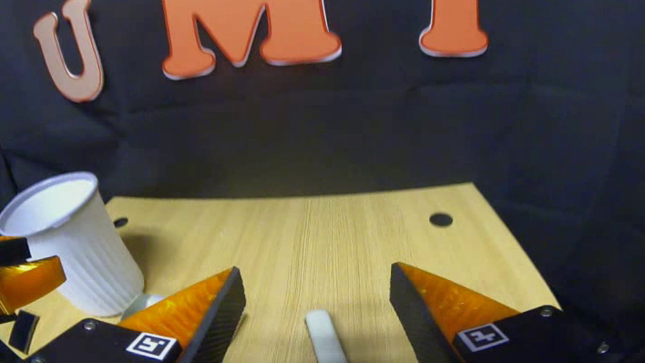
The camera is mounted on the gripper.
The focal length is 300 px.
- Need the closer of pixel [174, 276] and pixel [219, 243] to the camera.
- Pixel [174, 276]
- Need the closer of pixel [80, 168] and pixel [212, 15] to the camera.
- Pixel [212, 15]
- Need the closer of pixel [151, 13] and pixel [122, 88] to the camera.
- Pixel [151, 13]
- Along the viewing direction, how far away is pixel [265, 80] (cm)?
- About 35.5cm
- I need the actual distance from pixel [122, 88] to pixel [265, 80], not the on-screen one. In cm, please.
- About 22.8cm
